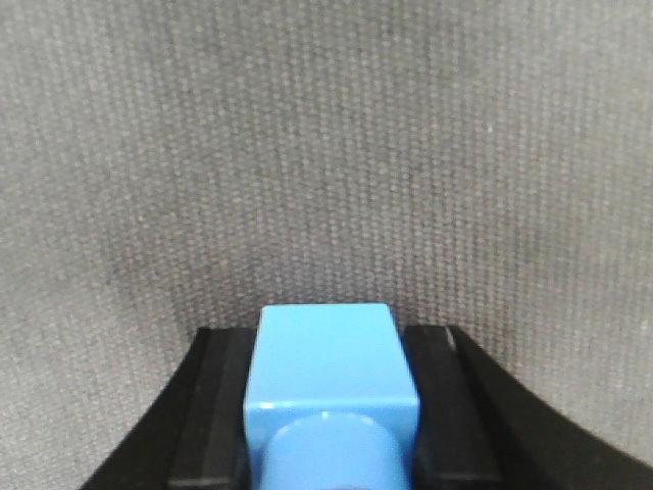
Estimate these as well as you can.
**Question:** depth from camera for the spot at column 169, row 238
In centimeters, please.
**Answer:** The camera is 11.5 cm from the spot at column 169, row 238.

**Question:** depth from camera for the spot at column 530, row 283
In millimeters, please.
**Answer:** Its depth is about 119 mm.

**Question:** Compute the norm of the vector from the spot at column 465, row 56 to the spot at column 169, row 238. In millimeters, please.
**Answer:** Just about 75 mm.

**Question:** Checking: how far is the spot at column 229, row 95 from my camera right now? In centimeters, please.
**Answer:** 10.5 cm, roughly.

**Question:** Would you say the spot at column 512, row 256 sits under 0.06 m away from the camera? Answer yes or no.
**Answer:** no

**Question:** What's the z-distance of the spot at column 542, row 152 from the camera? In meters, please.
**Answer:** It's roughly 0.110 m from the lens.

